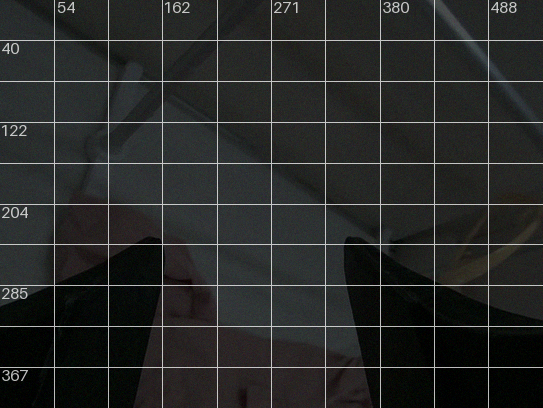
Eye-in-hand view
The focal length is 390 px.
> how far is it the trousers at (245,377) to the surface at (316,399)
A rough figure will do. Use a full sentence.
Measured in 3D, the distance from the trousers at (245,377) to the surface at (316,399) is 20 cm.
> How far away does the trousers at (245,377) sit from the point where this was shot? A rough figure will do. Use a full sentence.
The camera sees the trousers at (245,377) at a depth of 61 cm.
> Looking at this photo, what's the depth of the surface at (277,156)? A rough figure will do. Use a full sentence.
The z-distance from the camera to the surface at (277,156) is 89 cm.
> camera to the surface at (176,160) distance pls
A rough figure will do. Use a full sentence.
The z-distance from the camera to the surface at (176,160) is 71 cm.
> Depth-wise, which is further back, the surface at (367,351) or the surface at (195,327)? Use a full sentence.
Of the two, the surface at (367,351) and the surface at (195,327), the farther is the surface at (195,327).
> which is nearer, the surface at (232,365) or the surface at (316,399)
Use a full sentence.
Of the surface at (232,365) and the surface at (316,399), the one in front from the camera's view is the surface at (232,365).
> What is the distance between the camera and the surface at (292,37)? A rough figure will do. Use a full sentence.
The z-distance from the camera to the surface at (292,37) is 64 cm.
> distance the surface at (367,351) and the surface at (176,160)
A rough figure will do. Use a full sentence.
distance from the surface at (367,351) to the surface at (176,160) is roughly 64 cm
